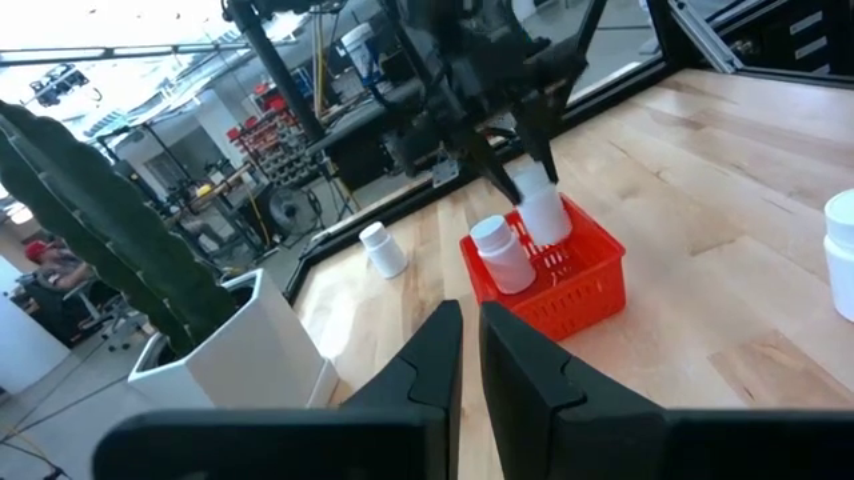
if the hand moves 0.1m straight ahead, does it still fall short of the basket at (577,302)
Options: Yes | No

Yes

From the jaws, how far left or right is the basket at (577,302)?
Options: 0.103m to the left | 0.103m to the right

0.103m to the right

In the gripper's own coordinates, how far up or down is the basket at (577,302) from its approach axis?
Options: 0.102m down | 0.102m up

0.102m down

